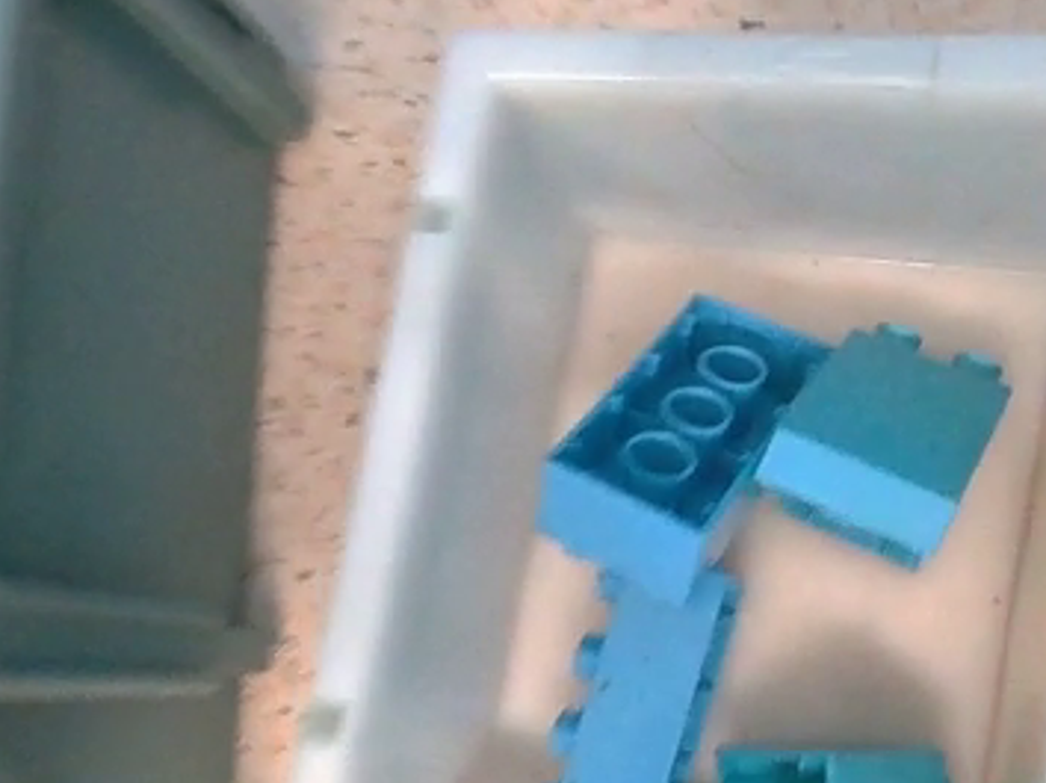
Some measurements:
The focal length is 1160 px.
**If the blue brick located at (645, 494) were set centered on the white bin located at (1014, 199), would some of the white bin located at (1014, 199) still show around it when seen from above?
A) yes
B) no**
A

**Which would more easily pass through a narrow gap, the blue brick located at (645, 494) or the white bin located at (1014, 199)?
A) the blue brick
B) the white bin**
A

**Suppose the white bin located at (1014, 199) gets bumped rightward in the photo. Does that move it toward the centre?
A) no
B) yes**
A

